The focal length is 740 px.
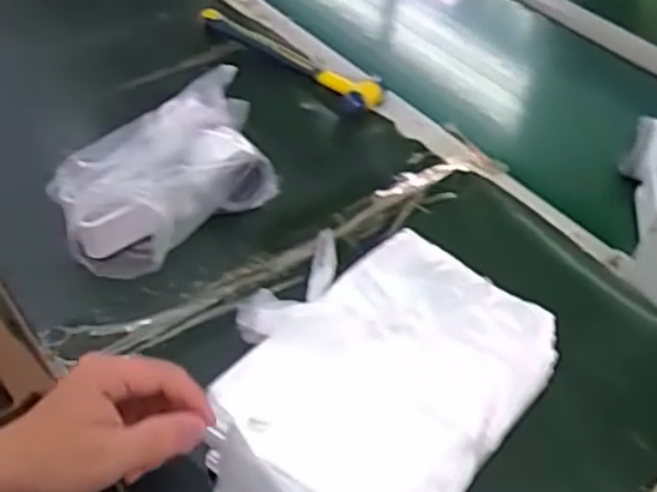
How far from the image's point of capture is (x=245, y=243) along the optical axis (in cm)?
62.1

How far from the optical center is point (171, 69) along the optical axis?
781 mm

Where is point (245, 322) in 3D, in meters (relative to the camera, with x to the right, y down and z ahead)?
(-0.060, 0.055, 0.530)

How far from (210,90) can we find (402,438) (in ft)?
1.111

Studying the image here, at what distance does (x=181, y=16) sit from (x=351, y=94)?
0.828 ft

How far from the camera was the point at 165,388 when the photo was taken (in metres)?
0.412

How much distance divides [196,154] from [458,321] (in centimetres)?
25.4

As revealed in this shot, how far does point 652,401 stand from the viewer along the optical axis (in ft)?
1.742

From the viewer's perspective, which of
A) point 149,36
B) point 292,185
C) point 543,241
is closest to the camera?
point 543,241

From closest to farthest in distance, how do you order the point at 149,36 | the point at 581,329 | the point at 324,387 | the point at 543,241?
1. the point at 324,387
2. the point at 581,329
3. the point at 543,241
4. the point at 149,36

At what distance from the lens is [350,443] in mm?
450

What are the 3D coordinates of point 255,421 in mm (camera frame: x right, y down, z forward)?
(-45, 108, 451)

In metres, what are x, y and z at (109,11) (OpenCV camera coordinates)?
(-0.264, -0.284, 0.877)

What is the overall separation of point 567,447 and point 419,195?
0.258 meters

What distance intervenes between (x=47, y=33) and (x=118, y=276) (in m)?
0.406

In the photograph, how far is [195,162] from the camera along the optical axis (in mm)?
604

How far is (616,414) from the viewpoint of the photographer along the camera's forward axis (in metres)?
0.519

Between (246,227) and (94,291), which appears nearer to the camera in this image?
(94,291)

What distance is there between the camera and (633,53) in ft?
3.024

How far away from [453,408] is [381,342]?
0.063 metres

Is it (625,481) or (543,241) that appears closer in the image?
(625,481)

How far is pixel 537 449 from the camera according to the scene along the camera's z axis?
1.622 ft

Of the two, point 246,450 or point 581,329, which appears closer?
point 246,450
